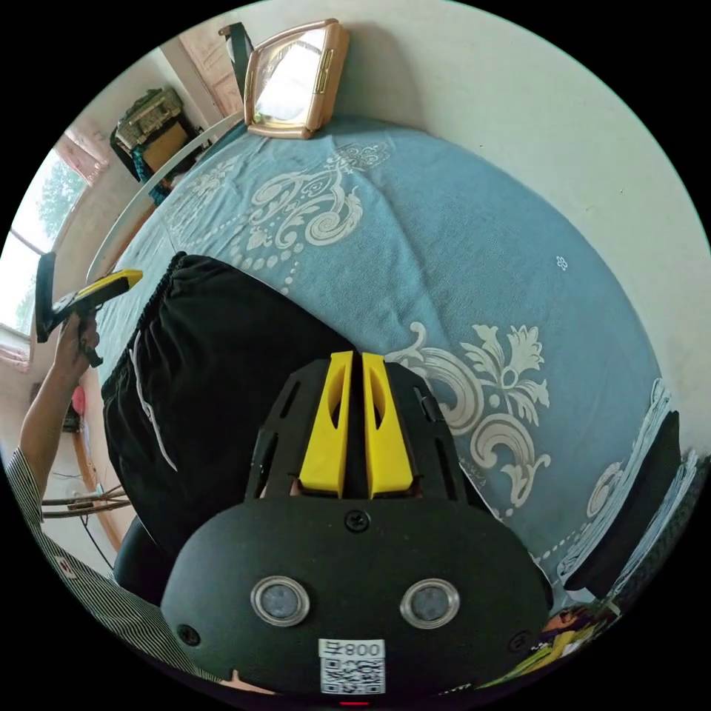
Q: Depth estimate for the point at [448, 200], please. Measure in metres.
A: Roughly 0.217 metres.
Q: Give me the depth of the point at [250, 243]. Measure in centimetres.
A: Estimated at 25.6 centimetres.
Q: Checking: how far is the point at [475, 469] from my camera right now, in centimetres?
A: Roughly 17.7 centimetres.
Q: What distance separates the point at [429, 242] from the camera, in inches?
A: It's roughly 8.4 inches from the lens.
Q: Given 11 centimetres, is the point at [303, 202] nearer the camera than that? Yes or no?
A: No.
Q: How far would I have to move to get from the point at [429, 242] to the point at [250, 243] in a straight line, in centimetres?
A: I get 24.9 centimetres.
